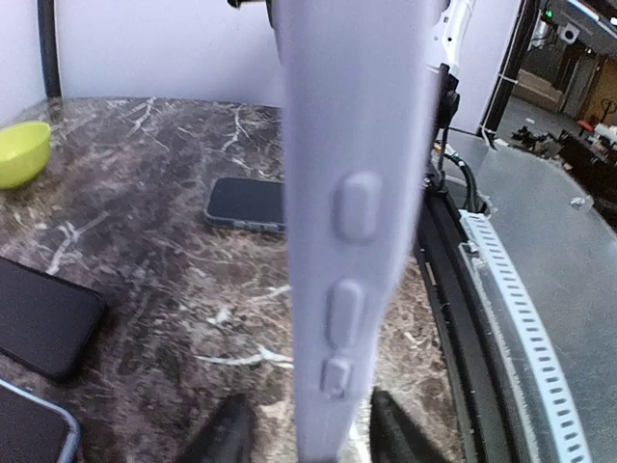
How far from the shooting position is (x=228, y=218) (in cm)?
30.0

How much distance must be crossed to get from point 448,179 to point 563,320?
0.26 m

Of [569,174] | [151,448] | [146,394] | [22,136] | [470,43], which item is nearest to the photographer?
[151,448]

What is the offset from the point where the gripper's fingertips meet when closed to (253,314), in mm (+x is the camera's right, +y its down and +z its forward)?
(-37, 6, 143)

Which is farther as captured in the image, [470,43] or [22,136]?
[470,43]

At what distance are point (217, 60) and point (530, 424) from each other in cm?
71.8

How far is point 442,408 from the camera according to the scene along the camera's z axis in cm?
19.2

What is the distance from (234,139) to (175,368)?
337 millimetres

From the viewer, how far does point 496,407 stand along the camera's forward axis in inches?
7.59

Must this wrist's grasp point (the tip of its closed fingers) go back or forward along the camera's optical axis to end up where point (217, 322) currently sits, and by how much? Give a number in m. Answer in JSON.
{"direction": "forward", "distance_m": 0.133}

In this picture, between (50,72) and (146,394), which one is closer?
(146,394)

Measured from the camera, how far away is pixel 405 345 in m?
0.23

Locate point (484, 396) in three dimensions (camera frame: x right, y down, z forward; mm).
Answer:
(137, 122, 200)

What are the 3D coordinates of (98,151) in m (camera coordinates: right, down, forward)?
(-0.273, -0.109, 0.382)

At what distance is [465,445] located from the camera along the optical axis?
0.17 metres

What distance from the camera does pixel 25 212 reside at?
0.27m

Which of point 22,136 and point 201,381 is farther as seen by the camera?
point 22,136

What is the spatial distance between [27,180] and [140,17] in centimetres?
43.3

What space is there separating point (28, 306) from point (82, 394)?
85mm

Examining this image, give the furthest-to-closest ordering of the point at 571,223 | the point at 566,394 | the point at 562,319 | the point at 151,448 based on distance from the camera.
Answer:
the point at 571,223 > the point at 562,319 > the point at 566,394 > the point at 151,448

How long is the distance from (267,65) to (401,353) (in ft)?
1.86

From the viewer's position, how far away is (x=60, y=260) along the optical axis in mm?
237

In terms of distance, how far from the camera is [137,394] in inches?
6.79

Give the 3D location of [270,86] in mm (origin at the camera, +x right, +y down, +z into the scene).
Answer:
(-60, -291, 614)

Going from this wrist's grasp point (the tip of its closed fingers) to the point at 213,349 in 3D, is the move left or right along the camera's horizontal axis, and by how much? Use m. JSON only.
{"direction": "left", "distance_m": 0.061}

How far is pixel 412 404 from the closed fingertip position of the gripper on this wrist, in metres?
0.14

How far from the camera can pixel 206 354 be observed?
0.20 meters
